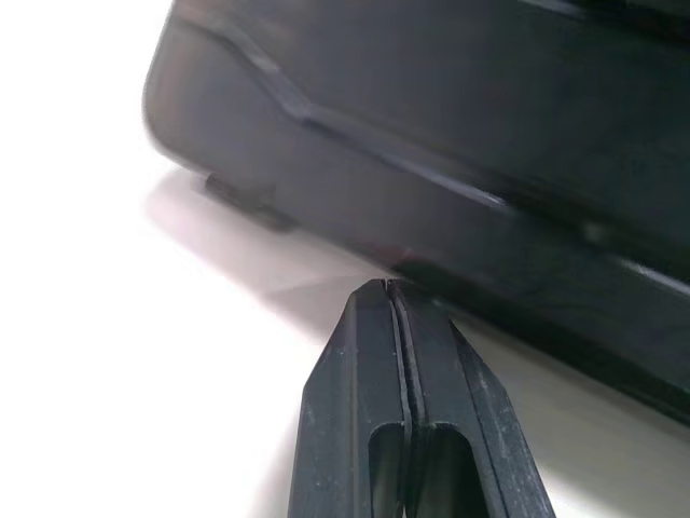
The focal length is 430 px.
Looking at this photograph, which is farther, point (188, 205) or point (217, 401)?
point (188, 205)

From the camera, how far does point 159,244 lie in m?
0.109

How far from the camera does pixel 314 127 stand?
0.254 ft

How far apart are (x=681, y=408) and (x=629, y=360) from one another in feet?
0.060

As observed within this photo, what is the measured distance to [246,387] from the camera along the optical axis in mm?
92

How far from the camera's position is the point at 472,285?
0.075 m

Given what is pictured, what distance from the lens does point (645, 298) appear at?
0.064m

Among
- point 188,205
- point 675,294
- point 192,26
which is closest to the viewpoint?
point 675,294

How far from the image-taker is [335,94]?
7.5cm

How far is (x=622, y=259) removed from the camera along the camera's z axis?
0.212ft

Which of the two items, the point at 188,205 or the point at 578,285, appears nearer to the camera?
the point at 578,285

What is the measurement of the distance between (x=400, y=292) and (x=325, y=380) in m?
0.024

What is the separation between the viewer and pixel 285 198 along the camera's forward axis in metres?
0.086

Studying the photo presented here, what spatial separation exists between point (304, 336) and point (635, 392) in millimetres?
67

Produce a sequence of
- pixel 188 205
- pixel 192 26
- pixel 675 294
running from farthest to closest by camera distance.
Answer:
pixel 188 205 → pixel 192 26 → pixel 675 294

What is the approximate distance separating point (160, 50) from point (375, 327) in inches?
2.87

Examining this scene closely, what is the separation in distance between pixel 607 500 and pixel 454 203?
0.063 metres

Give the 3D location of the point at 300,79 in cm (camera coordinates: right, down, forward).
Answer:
(-0.8, -3.3, 7.7)

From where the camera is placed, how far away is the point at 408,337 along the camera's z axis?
0.069 m

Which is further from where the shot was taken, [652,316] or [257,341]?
[257,341]

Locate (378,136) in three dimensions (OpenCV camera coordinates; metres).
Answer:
(0.006, -0.022, 0.073)

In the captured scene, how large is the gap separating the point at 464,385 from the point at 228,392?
53 millimetres

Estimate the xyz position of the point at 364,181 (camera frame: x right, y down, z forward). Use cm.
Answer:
(0.4, -1.4, 7.7)
